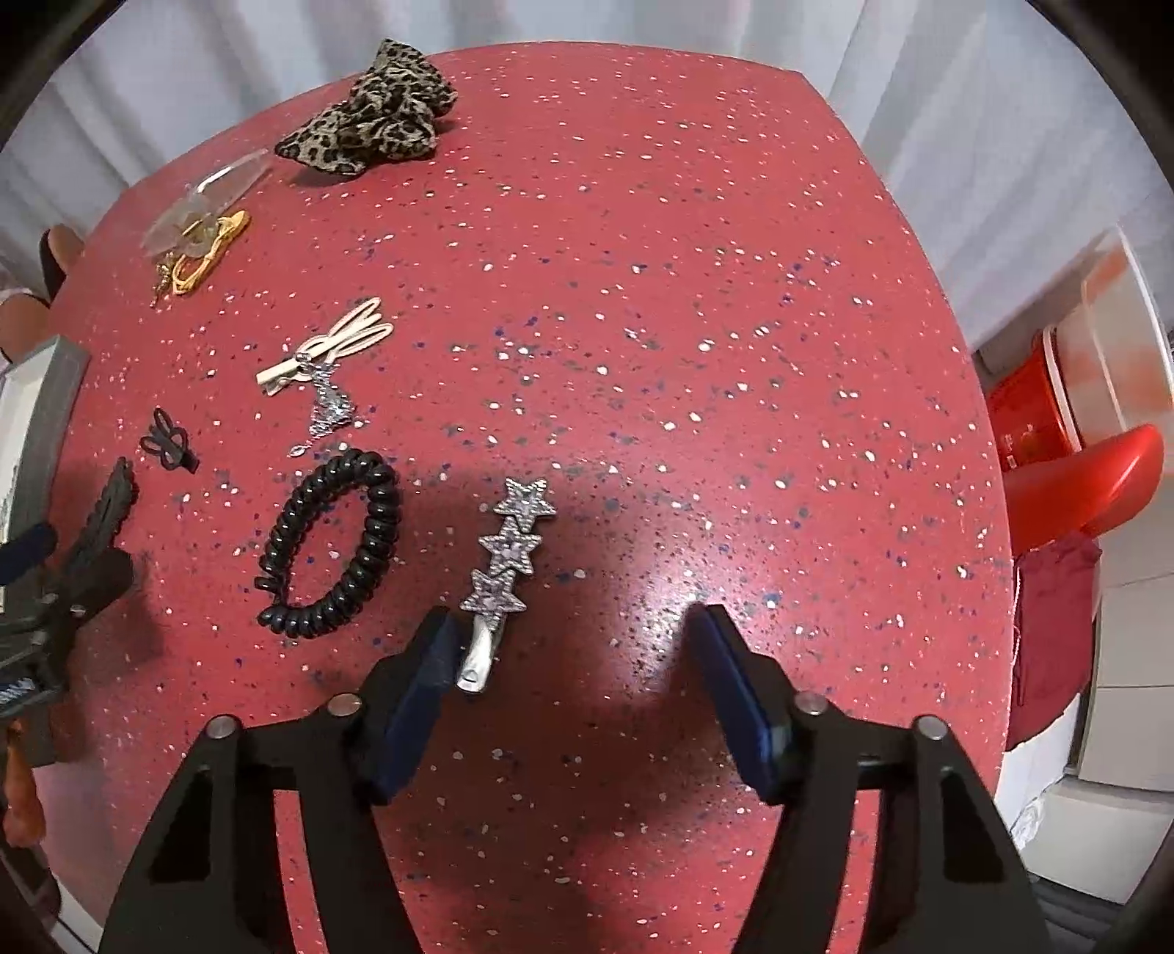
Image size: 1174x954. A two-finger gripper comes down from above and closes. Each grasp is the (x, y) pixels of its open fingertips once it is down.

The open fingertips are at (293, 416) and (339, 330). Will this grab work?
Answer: Yes

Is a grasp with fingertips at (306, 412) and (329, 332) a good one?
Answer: Yes

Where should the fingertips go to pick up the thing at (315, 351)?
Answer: [[288, 336], [354, 405]]

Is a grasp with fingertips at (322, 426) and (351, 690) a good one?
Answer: No

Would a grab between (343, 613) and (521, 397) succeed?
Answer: No

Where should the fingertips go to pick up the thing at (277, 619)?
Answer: [[273, 659], [400, 433]]

